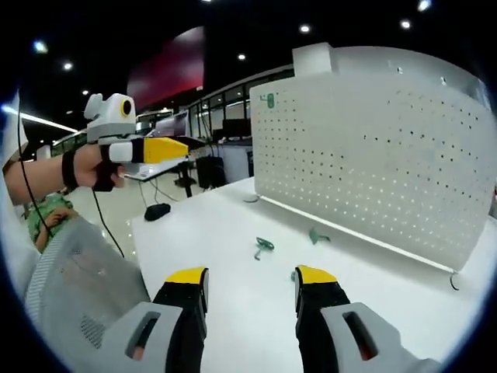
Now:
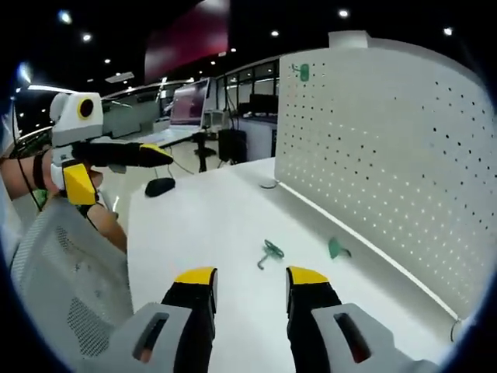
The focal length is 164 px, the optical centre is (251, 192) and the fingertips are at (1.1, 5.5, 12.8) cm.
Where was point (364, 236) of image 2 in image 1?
[344, 226]
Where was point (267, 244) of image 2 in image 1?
[259, 241]
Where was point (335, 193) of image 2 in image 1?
[314, 197]
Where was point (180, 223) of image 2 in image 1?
[182, 238]
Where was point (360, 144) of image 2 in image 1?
[329, 153]
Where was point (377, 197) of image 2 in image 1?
[351, 193]
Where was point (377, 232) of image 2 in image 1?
[356, 221]
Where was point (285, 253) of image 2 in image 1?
[274, 245]
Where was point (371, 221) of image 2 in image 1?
[351, 213]
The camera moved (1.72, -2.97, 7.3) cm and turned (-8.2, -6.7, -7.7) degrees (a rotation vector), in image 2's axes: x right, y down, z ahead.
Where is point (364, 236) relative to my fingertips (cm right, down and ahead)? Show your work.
In image 1: (344, 226)
Lens distortion: too large to triangulate
Depth ≈ 27.1 cm
Right of the camera ≈ 23.4 cm
Down from the camera ≈ 9.2 cm
From the fingertips = (right, down, depth) − fingertips = (23.4, 9.2, 27.1) − (1.1, 5.5, 12.8) = (22.3, 3.7, 14.3) cm
Is that point where the fingertips would close? no
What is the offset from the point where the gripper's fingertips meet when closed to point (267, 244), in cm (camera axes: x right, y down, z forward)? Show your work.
In image 1: (259, 241)
Lens distortion: small
Without the rotation = (259, 241) rotated by (8.2, 6.7, 7.7) degrees = (273, 219)
Disparity in y = 219 − 244 = -25 px
Pixels from centre = 219 − 192 = 27 px
Depth = (focal length × move down − pixels from centre × move ahead) ÷ disparity = (164 × (-2.97) − 27 × 7.3) ÷ (-25) = (-487.08 − 197.1) ÷ (-25) = -684.18 ÷ (-25) = 27.4 cm
Right of the camera ≈ 2.8 cm
Down from the camera ≈ 9.1 cm
From the fingertips = (right, down, depth) − fingertips = (2.8, 9.1, 27.4) − (1.1, 5.5, 12.8) = (1.7, 3.6, 14.6) cm
Is that point where the fingertips would close? no
